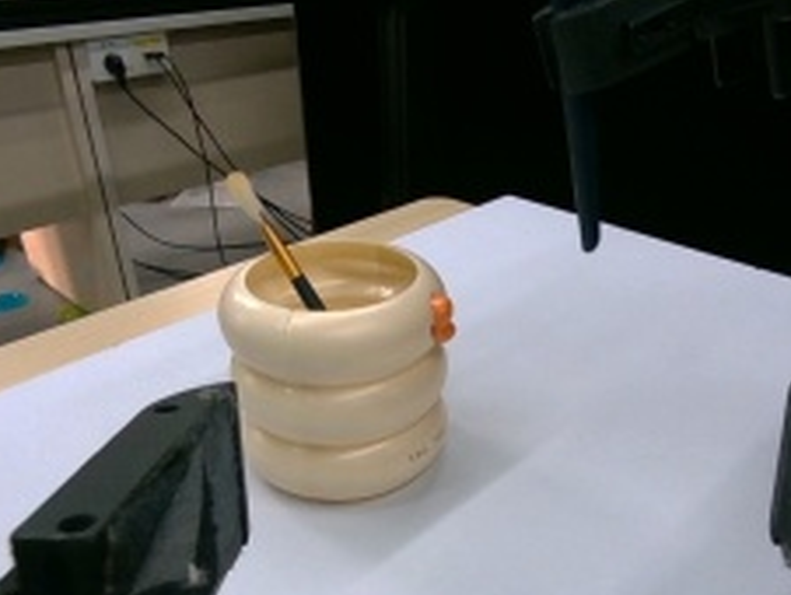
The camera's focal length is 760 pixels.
Starting at the makeup brush at [236, 180] in the picture, would you move down or up to reach the cream ribbed holder at [341, 365]? Answer: Down
In this wrist photo, which way must the makeup brush at [236, 180] be shifted sideways to sit at the horizontal centre? Answer: Right
Quick check: is the cream ribbed holder at [341, 365] less than 200mm wide? Write 1 for yes and 0 for no. Answer: 1
